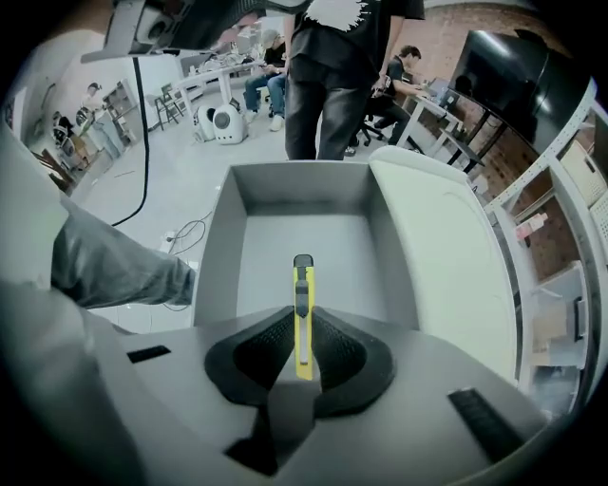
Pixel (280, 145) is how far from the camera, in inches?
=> 52.8
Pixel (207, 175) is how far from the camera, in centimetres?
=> 111.3
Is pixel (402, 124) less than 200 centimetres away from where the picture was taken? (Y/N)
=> Y.
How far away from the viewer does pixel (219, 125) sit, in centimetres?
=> 108.6
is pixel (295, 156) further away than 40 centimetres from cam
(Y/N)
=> Y.
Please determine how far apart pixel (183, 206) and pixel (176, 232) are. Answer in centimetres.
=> 24.0
